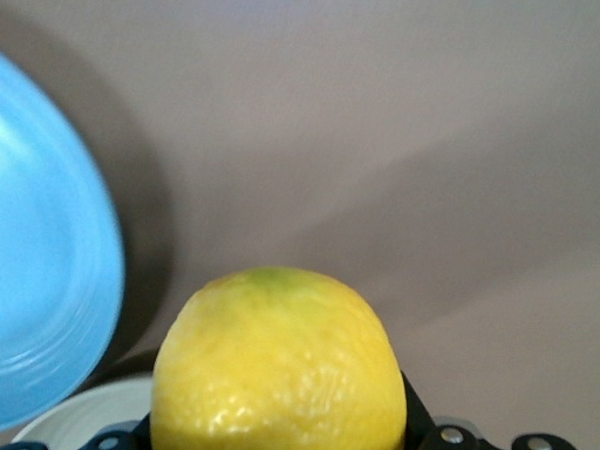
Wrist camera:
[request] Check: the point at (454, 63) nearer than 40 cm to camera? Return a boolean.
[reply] True
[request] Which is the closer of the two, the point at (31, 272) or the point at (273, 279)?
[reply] The point at (273, 279)
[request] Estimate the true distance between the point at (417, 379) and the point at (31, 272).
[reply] About 20.4 cm
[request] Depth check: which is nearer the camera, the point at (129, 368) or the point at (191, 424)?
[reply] The point at (191, 424)
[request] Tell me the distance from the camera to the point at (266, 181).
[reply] About 20.9 cm
